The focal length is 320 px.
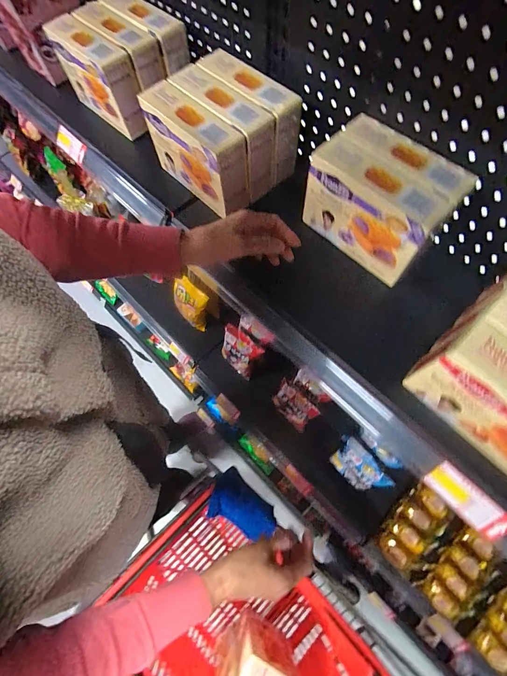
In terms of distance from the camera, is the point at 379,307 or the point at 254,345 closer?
the point at 379,307

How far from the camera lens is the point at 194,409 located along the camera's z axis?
1.263 metres

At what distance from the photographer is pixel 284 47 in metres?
0.435

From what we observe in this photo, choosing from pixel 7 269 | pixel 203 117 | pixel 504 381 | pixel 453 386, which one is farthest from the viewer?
pixel 203 117

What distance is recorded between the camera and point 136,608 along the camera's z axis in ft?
1.175

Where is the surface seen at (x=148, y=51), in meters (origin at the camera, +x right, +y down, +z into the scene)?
(-0.168, -0.461, 0.513)

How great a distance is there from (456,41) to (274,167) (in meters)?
0.250

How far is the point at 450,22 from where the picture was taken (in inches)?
11.77

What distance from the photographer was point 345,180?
0.382 meters

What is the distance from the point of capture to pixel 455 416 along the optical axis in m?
0.357

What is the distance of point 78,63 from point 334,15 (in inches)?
16.07

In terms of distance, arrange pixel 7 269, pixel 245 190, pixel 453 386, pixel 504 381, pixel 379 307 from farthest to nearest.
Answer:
pixel 379 307
pixel 245 190
pixel 453 386
pixel 504 381
pixel 7 269

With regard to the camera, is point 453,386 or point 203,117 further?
point 203,117

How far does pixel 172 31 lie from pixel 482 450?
30.11 inches

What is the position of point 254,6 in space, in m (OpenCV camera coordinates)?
(0.001, -0.444, 0.427)

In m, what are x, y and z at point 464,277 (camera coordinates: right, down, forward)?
(0.311, -0.089, 0.471)

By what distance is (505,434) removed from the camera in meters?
0.314

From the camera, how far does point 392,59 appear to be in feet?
1.166

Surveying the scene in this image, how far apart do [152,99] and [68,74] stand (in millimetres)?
266

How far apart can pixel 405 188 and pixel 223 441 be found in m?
1.067

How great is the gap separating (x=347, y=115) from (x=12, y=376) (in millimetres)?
491

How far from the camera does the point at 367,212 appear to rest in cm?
39.2
